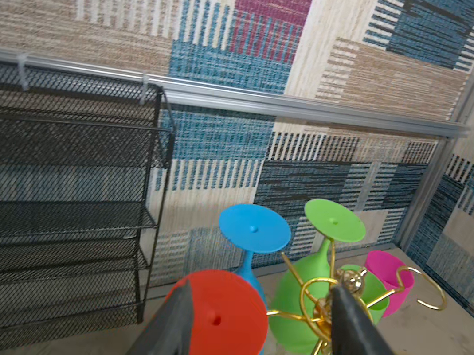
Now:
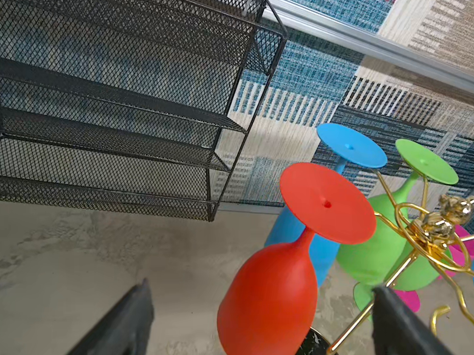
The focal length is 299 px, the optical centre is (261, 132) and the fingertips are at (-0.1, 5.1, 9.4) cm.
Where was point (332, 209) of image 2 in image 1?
[221, 326]
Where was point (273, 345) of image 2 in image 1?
out of view
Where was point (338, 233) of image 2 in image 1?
out of view
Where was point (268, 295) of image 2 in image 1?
out of view
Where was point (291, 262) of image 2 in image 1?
out of view
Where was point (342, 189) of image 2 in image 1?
[234, 294]
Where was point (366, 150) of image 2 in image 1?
[270, 230]
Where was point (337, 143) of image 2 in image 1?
[239, 230]
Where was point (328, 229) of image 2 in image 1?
out of view
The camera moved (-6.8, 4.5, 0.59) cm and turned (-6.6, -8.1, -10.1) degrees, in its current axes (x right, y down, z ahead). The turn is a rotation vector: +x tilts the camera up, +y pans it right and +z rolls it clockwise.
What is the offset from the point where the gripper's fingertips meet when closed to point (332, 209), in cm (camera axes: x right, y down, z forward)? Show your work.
Same point in image 1: (221, 326)
Lens distortion: small
Without the rotation = (221, 326) rotated by (6.6, 8.1, 10.1) degrees = (237, 272)
Disparity in x = 237 - 332 = -95 px
Pixels from centre = 237 - 261 = -24 px
Depth = (focal length · move right - pixels from centre · move ahead) / disparity = (299 · (-6.8) - (-24) · 0.59) / (-95) = (-2033.2 - (-14.16)) / (-95) = -2019.04 / (-95) = 21.3 cm
Right of the camera ≈ 5.1 cm
Down from the camera ≈ 5.1 cm
Offset = (right, down, depth) - fingertips = (5.1, 5.1, 21.3) - (-0.1, 5.1, 9.4) = (5.2, 0.0, 11.9) cm
Between the fingers? no
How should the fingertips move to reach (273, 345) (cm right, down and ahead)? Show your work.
Same point in image 1: out of view, so can't triangulate
Depth ≈ 24.8 cm
Right of the camera ≈ 1.0 cm
Down from the camera ≈ 16.6 cm
Offset = (right, down, depth) - fingertips = (1.0, 16.6, 24.8) - (-0.1, 5.1, 9.4) = (1.1, 11.5, 15.4) cm
Between the fingers? no
